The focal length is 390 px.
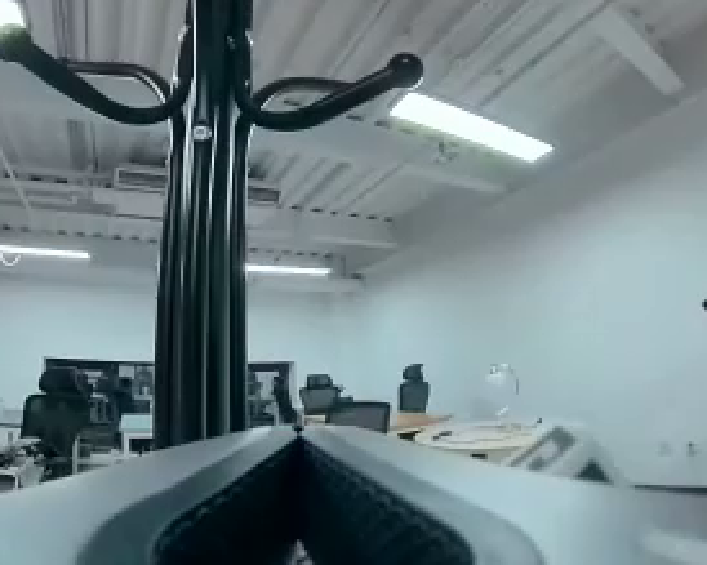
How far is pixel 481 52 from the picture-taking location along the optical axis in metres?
2.173

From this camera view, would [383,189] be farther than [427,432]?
Yes

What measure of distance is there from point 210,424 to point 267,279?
457.5 cm

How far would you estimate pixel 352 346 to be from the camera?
536.0 centimetres

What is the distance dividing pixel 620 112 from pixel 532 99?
2.243ft

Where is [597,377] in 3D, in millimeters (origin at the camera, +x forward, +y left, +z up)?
(2829, -1862, -750)

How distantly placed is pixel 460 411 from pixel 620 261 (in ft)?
6.784

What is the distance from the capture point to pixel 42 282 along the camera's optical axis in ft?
12.487

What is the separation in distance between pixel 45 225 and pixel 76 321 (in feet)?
3.942

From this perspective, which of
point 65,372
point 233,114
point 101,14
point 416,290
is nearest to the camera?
point 233,114

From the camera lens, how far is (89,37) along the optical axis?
5.158 ft

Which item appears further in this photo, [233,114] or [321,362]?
[321,362]

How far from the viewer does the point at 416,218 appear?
4509 millimetres

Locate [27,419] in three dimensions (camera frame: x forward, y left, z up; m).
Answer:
(1.960, 2.045, -0.961)

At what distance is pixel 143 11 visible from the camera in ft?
4.972

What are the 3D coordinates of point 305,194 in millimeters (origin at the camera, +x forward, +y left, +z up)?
(3901, 476, 895)

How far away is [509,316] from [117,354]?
4255mm

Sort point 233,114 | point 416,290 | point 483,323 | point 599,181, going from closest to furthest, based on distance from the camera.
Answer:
point 233,114
point 599,181
point 483,323
point 416,290

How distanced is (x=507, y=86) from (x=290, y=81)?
2730mm

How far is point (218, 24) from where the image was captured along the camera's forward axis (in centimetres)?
20.9

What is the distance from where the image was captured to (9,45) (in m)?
0.126

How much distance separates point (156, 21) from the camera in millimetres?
1600

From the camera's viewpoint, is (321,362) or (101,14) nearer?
(101,14)
